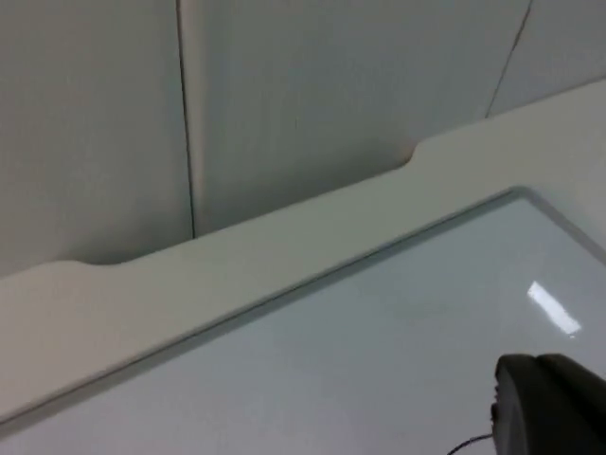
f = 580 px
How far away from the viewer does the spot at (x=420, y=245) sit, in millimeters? 547 millimeters or so.
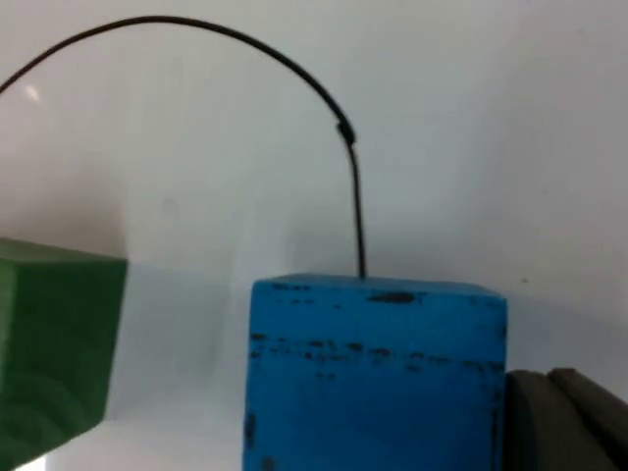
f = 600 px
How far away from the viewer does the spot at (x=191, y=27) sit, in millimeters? 179 millimeters or so.
